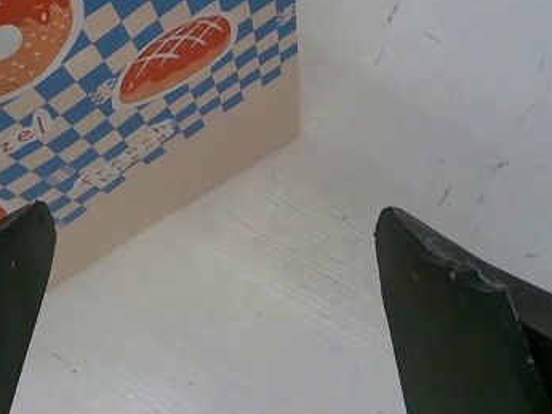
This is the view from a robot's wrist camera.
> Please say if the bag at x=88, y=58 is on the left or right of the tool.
Left.
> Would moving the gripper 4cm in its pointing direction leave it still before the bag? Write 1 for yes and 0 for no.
1
